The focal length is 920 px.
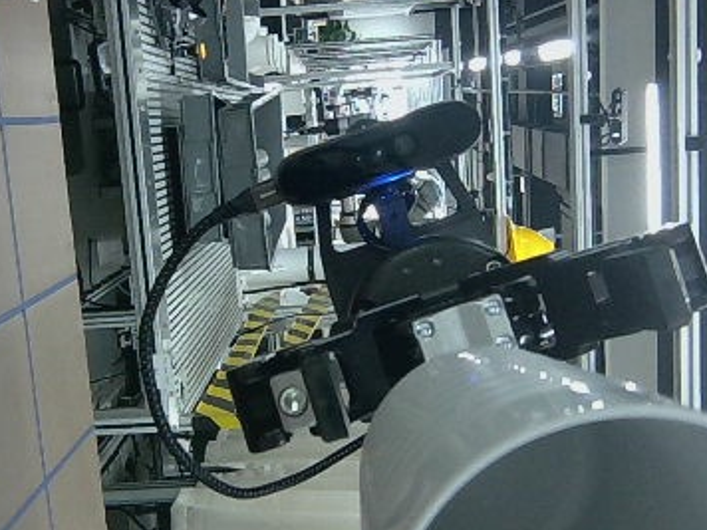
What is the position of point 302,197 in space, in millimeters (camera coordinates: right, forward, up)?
(-20, 354, 26)

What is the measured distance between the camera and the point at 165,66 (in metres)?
2.099

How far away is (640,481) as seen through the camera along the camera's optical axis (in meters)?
0.201

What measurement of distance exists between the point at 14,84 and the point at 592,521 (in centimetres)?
113.4

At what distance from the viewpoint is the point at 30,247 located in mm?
1217

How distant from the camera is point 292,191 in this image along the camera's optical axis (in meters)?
0.352

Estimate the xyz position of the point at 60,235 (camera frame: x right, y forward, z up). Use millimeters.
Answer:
(-430, 1330, 44)

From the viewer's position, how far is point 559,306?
287 mm

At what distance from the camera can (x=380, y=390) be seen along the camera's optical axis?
0.947 feet

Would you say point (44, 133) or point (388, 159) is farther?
point (44, 133)

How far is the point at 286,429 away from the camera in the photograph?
0.898 feet

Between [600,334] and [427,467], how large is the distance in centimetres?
14.7

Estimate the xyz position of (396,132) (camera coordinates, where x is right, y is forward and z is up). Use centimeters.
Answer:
(1.6, 35.7, 5.1)

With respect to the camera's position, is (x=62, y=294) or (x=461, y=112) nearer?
(x=461, y=112)

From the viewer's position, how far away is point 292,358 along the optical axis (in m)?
0.280

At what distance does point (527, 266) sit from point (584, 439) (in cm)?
8.8

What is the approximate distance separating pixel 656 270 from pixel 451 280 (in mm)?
88

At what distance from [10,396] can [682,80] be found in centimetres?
100.4

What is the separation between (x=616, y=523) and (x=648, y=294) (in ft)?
0.264

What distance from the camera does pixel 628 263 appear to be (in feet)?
0.894

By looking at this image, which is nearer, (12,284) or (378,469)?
(378,469)

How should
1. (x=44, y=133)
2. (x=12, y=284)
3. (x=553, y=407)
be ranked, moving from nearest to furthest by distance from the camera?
(x=553, y=407) < (x=12, y=284) < (x=44, y=133)

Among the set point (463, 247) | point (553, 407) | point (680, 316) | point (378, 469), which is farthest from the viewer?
point (463, 247)
